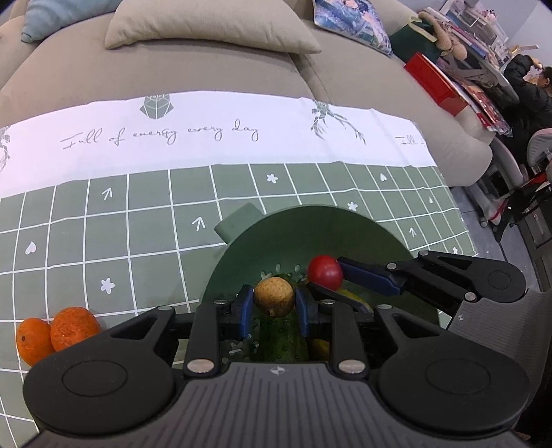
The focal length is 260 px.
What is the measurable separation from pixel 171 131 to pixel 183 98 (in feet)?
0.24

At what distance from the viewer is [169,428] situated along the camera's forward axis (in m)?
0.04

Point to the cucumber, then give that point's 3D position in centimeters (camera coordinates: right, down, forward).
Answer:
(283, 339), at (0.4, 7.7, 16.9)

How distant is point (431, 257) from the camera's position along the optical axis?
0.507 feet

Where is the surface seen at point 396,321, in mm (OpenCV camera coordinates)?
(45, 34, 85)

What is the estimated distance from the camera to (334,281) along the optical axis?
180 millimetres

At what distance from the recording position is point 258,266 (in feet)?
0.68

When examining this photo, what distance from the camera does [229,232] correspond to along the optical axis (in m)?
0.16

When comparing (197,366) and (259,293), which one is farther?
(259,293)

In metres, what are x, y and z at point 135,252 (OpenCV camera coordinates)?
(-0.129, 0.020, 0.208)

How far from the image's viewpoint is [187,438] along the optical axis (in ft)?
0.12

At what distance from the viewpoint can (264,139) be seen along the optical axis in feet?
1.06

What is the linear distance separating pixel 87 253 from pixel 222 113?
24.9 cm

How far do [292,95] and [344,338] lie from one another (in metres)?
0.43

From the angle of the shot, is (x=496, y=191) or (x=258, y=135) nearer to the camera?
(x=258, y=135)

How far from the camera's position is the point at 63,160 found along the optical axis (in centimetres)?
21.9

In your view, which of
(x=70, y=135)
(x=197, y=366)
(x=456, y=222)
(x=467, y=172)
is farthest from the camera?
(x=467, y=172)

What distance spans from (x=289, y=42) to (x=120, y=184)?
0.43 metres

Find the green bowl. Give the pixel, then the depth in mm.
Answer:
[310, 227], 205 mm
